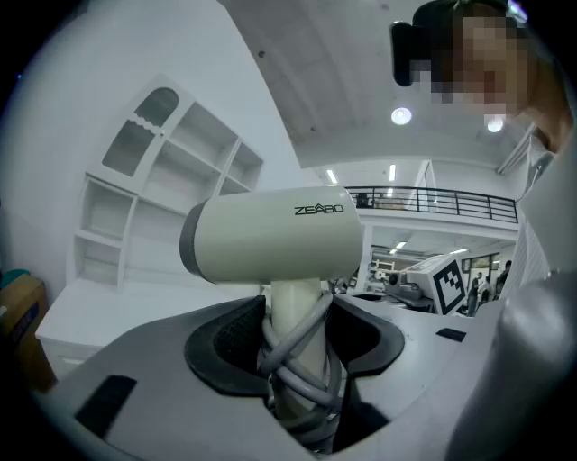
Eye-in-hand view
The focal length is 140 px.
[INFO] estimated 3D distance, the spot at column 389, row 206 to the upright handle at column 291, row 302 (feet): 17.8
[INFO] depth of the spot at column 386, row 170 (feet): 14.3
[INFO] less depth (the hair dryer at column 270, row 239 vs the spot at column 367, row 206): hair dryer at column 270, row 239
[INFO] range to the spot at column 371, row 232 (feet): 12.4
